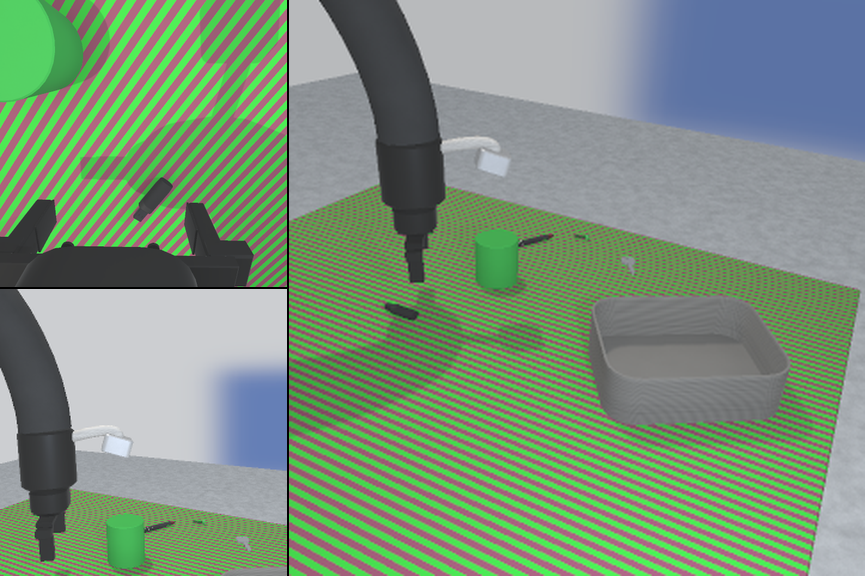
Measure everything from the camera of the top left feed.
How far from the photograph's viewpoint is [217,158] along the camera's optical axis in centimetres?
19.5

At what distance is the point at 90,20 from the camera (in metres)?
0.158

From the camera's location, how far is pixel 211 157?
19.4cm

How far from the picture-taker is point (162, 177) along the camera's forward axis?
19.8cm

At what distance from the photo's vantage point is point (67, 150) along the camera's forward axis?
0.187 meters

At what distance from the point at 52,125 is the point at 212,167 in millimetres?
141

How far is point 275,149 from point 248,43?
3.65 inches

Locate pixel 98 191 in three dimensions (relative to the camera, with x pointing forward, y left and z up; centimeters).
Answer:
(20.0, 4.0, -4.3)

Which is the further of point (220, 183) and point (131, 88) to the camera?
point (220, 183)

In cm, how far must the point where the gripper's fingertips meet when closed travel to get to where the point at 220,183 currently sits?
10.5

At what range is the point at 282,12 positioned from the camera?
0.161 m

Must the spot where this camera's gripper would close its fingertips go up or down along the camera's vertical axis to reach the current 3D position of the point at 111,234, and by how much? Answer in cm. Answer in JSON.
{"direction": "down", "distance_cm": 4.4}

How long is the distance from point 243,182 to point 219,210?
0.036 meters

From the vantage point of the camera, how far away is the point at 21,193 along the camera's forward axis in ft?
0.649

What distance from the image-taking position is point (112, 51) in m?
0.164

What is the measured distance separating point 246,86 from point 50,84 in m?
0.143

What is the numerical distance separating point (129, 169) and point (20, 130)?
9.4 cm

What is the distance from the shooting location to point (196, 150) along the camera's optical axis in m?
0.192

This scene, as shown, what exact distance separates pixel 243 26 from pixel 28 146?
7.53 inches

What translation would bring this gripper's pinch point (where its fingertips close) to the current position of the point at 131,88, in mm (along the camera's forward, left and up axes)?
(33, -5, 86)

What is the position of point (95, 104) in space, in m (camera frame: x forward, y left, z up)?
(0.176, 0.037, 0.031)

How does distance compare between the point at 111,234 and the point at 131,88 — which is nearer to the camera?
the point at 131,88

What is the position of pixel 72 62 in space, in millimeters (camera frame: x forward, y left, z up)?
(140, 44, 50)

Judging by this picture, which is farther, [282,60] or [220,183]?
[220,183]
